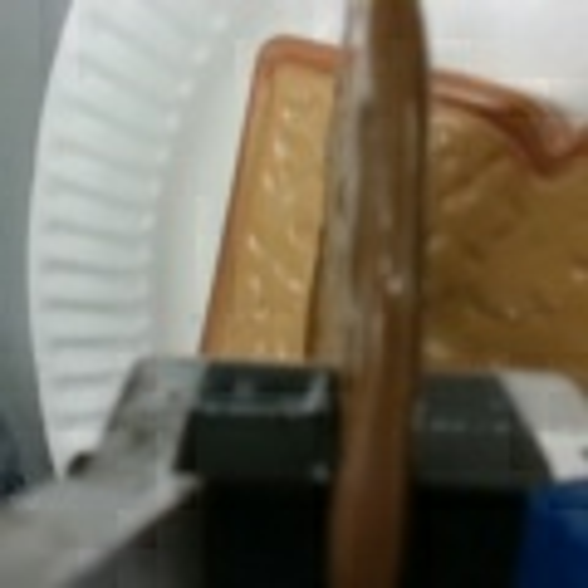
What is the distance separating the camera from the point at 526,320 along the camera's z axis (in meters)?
0.109

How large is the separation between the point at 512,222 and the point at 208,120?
2.82 inches

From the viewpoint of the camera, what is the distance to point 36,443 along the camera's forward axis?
0.700ft

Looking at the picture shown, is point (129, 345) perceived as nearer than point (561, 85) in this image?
No

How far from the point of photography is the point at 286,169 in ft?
0.420

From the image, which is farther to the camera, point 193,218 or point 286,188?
point 193,218

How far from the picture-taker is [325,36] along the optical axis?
13.6 cm

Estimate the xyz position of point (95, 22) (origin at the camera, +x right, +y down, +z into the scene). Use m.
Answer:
(-0.045, -0.059, 0.151)

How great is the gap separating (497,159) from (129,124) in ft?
0.271

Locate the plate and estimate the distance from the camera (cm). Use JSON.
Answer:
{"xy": [115, 222], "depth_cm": 16.3}

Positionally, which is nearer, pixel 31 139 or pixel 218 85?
pixel 218 85

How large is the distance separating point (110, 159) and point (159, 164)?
0.011 m

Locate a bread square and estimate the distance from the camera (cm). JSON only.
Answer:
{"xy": [276, 208], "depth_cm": 13.0}

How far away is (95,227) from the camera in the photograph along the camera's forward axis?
0.164 m

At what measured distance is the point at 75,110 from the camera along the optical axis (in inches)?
6.24

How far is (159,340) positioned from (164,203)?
1.21 inches

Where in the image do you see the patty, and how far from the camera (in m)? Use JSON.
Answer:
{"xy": [487, 276], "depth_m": 0.111}

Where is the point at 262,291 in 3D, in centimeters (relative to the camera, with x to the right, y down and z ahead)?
(-1.0, -0.5, 13.5)

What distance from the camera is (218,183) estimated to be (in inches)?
6.15

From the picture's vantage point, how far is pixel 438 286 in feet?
0.376
